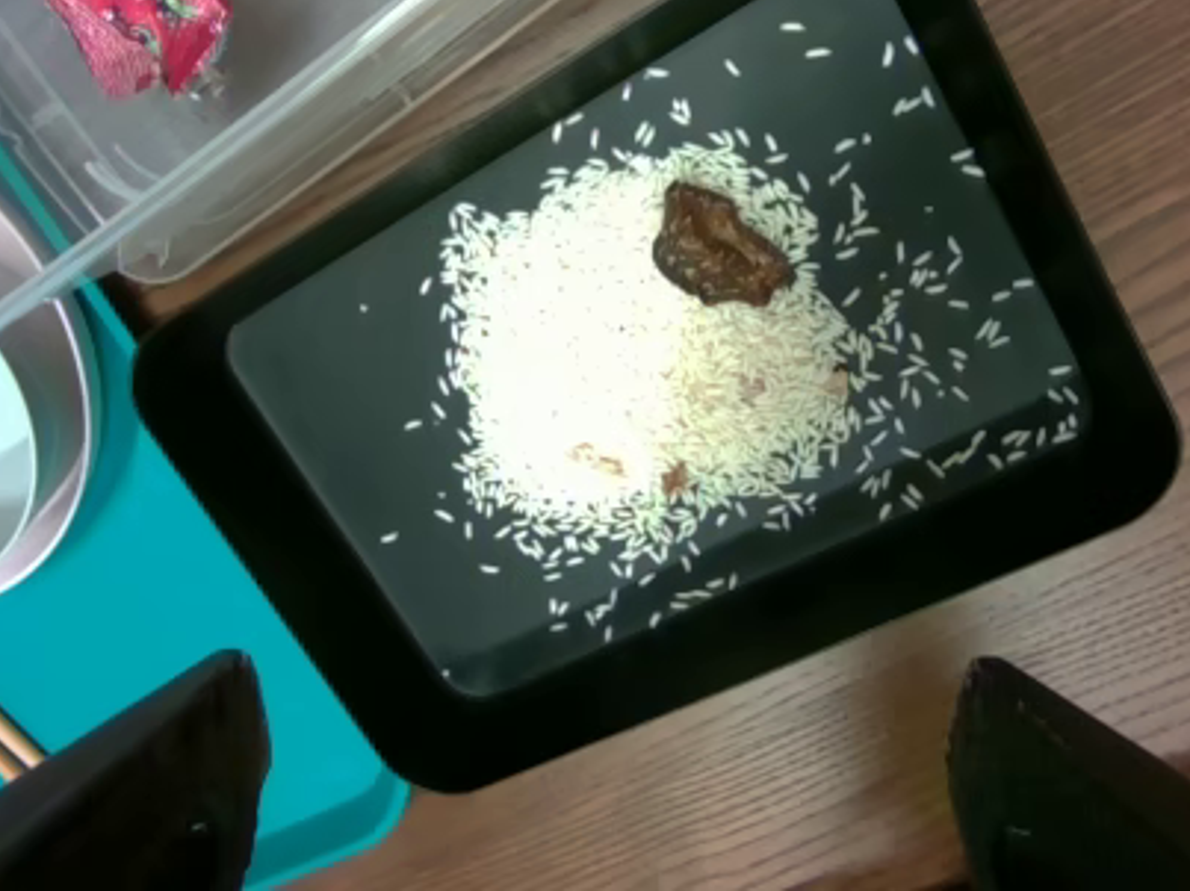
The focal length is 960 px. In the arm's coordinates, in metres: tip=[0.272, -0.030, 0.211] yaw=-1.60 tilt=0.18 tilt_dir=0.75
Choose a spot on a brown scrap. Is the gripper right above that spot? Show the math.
Brown scrap: at (719, 261)
Spot straight below the gripper: (694, 283)
Error right in the image ≈ 0.007 m
Error up in the image ≈ 0.008 m
Image right, in the arm's axes = (cos(yaw), sin(yaw)) = (cos(-1.60), sin(-1.60)) = (-0.029, -1.000)
Image up, in the arm's axes = (-sin(yaw), cos(yaw)) = (1.000, -0.029)
Move = error right · image right + error up · image up = 0.007 · (-0.029, -1.000) + 0.008 · (1.000, -0.029) = (0.008, -0.007) m
Goal = tip + move = (0.272, -0.030) + (0.008, -0.007) = (0.280, -0.037) m
Length of the move = √(0.008² + (-0.007)²) = 0.011 m
Lined up (within 0.02 m)? 0.011 < 0.02, so yes
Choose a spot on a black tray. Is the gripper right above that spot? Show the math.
Black tray: at (287, 376)
Spot straight below the gripper: (694, 283)
Error right in the image ≈ -0.142 m
Error up in the image ≈ -0.043 m
Image right, in the arm's axes = (cos(yaw), sin(yaw)) = (cos(-1.60), sin(-1.60)) = (-0.029, -1.000)
Image up, in the arm's axes = (-sin(yaw), cos(yaw)) = (1.000, -0.029)
Move = error right · image right + error up · image up = -0.142 · (-0.029, -1.000) + (-0.043) · (1.000, -0.029) = (-0.039, 0.143) m
Goal = tip + move = (0.272, -0.030) + (-0.039, 0.143) = (0.233, 0.113) m
Length of the move = √((-0.039)² + 0.143²) = 0.148 m
Lined up (within 0.02 m)? 0.148 ≥ 0.02, so no
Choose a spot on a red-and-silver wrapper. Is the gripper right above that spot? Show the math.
Red-and-silver wrapper: at (149, 19)
Spot straight below the gripper: (694, 283)
Error right in the image ≈ -0.147 m
Error up in the image ≈ 0.073 m
Image right, in the arm's axes = (cos(yaw), sin(yaw)) = (cos(-1.60), sin(-1.60)) = (-0.029, -1.000)
Image up, in the arm's axes = (-sin(yaw), cos(yaw)) = (1.000, -0.029)
Move = error right · image right + error up · image up = -0.147 · (-0.029, -1.000) + 0.073 · (1.000, -0.029) = (0.077, 0.145) m
Goal = tip + move = (0.272, -0.030) + (0.077, 0.145) = (0.349, 0.115) m
Length of the move = √(0.077² + 0.145²) = 0.164 m
Lined up (within 0.02 m)? 0.164 ≥ 0.02, so no
